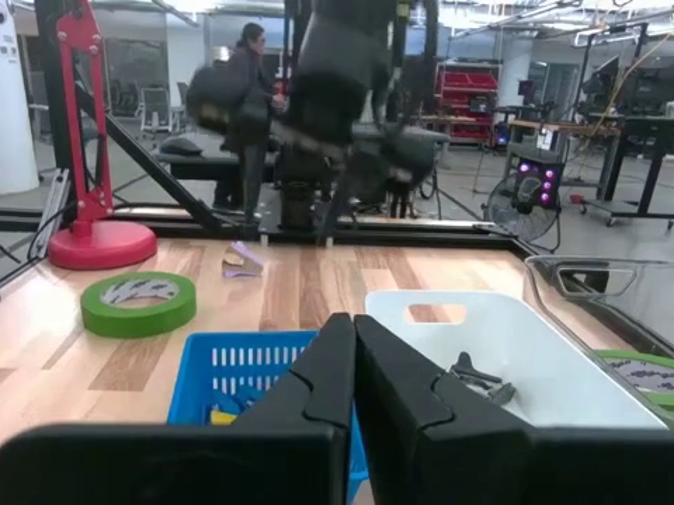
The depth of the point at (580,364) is 319 millimeters.
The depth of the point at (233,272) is 615 millimeters.
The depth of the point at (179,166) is 1104 millimeters.
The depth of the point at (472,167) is 4092 millimeters.
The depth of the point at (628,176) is 4397 millimeters.
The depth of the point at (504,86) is 4124 millimeters.
